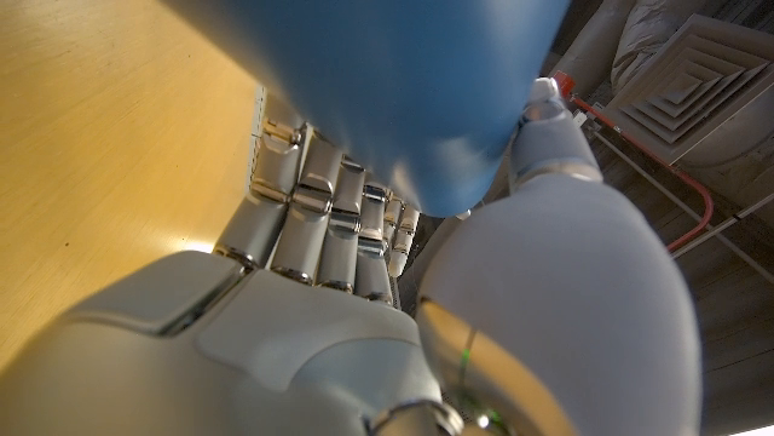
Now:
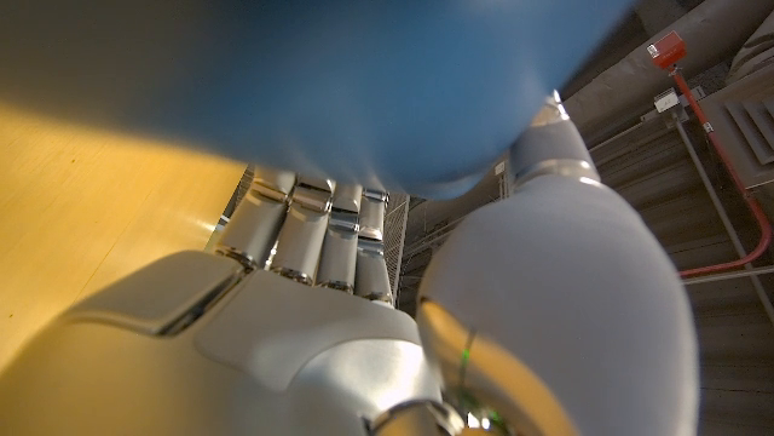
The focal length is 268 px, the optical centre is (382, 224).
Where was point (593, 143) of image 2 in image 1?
hidden
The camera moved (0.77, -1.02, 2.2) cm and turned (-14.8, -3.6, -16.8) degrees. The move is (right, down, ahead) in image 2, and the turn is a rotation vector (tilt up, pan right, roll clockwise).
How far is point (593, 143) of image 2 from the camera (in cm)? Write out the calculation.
In image 1: hidden, so can't triangulate
Depth by eye: about 261.2 cm
